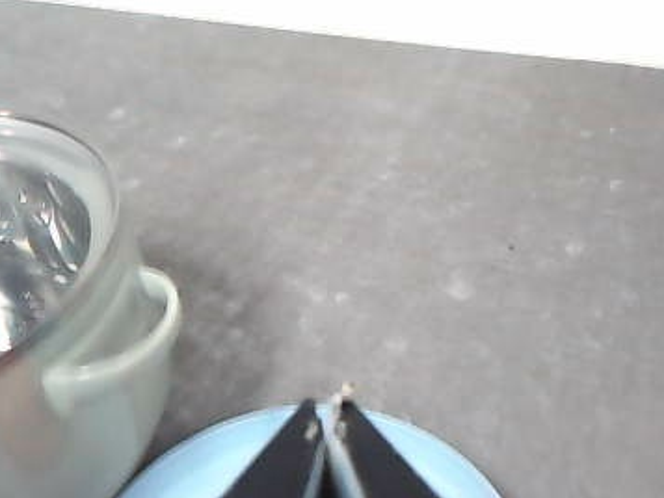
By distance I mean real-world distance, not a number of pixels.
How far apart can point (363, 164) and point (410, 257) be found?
0.12 meters

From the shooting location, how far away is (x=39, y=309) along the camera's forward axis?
0.47 metres

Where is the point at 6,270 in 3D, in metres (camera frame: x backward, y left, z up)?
(-0.470, 0.182, -0.012)

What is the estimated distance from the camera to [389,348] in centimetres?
49.7

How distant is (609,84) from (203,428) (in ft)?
1.55

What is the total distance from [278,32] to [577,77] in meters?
0.30

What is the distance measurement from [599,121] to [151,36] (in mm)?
449

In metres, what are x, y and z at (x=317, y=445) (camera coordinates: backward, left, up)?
(-0.111, 0.002, -0.026)

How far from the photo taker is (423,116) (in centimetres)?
70.1

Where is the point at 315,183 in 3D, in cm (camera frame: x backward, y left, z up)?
(-63.4, 1.3, 5.0)

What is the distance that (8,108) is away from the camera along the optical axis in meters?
0.75

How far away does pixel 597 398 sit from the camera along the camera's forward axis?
18.04 inches

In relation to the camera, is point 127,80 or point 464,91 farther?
point 127,80

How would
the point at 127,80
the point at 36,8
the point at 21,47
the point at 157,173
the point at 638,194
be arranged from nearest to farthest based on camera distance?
the point at 638,194, the point at 157,173, the point at 127,80, the point at 21,47, the point at 36,8

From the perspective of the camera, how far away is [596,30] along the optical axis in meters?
0.75

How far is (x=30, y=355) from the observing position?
1.061ft

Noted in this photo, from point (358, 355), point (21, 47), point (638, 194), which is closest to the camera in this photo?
point (358, 355)

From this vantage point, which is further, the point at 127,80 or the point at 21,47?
the point at 21,47

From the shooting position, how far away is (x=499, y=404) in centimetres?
45.9

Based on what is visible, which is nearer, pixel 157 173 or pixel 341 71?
pixel 157 173

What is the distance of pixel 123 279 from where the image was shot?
372mm

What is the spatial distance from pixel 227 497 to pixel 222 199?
0.54 meters

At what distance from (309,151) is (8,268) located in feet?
0.90
